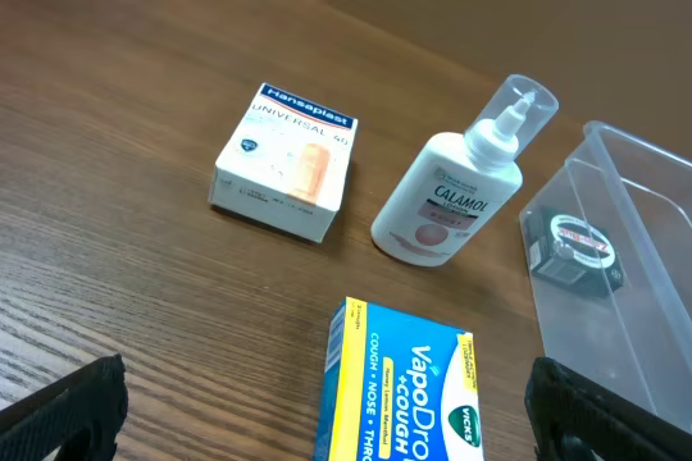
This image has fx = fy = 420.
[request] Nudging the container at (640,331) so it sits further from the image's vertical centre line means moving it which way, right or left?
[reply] right
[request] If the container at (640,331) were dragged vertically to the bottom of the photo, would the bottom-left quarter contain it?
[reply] no
